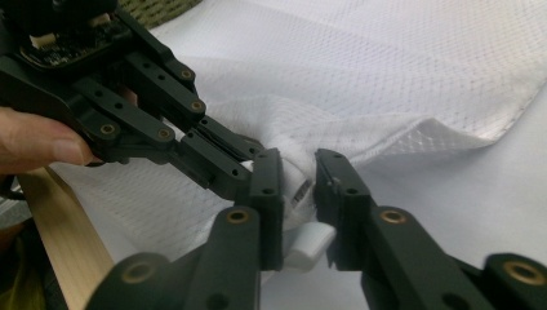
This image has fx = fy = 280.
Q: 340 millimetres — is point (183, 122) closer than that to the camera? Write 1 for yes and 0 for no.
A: 1
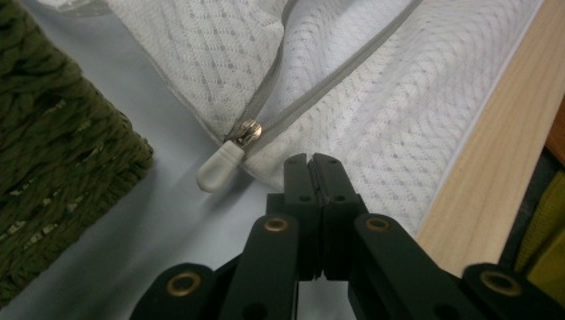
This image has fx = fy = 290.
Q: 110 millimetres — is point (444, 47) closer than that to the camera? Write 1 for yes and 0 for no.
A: 0
